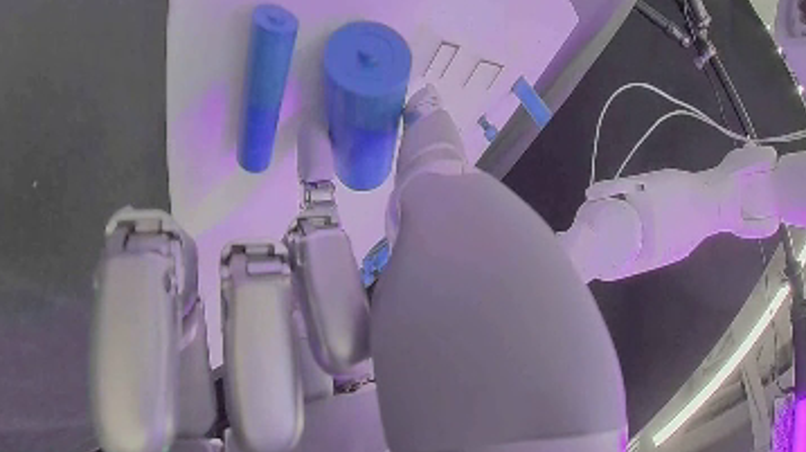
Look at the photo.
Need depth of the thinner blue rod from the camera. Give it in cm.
8.5 centimeters

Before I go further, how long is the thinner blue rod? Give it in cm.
4.9 centimeters

